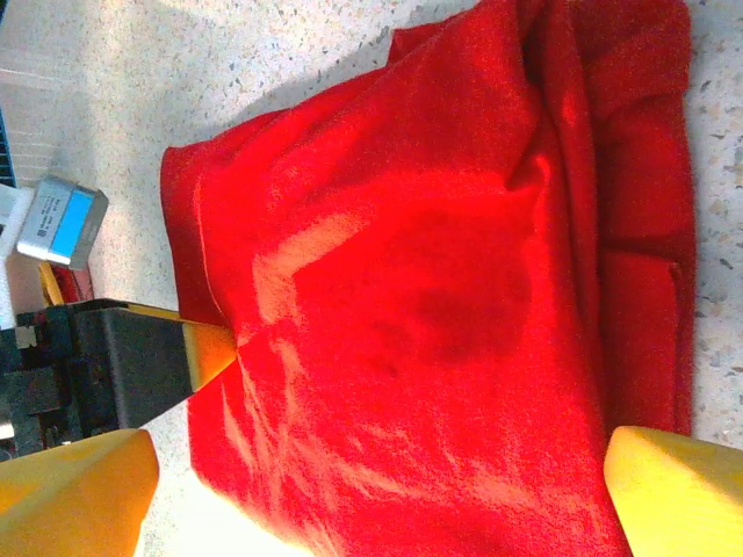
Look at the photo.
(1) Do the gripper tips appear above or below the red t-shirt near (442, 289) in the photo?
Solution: Below
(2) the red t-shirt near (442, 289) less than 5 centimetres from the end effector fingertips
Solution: No
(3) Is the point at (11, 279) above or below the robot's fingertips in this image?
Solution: Above
